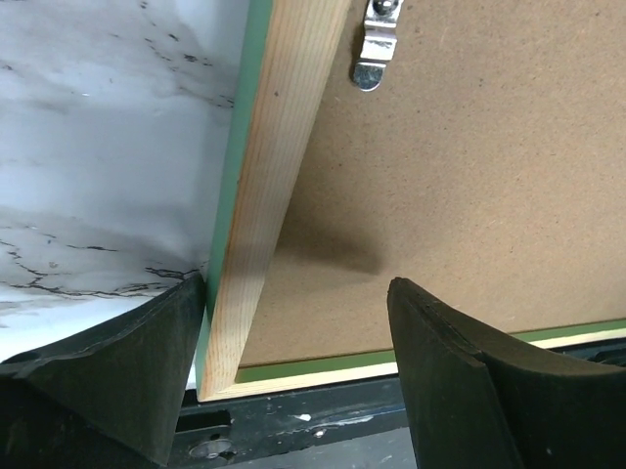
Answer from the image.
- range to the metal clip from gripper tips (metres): 0.091
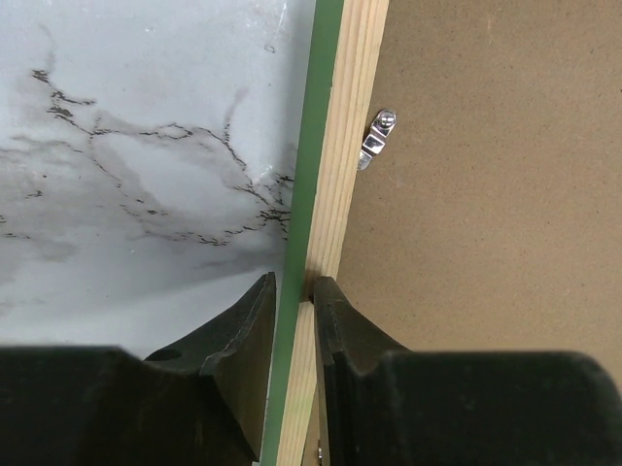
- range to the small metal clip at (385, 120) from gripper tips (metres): 0.076
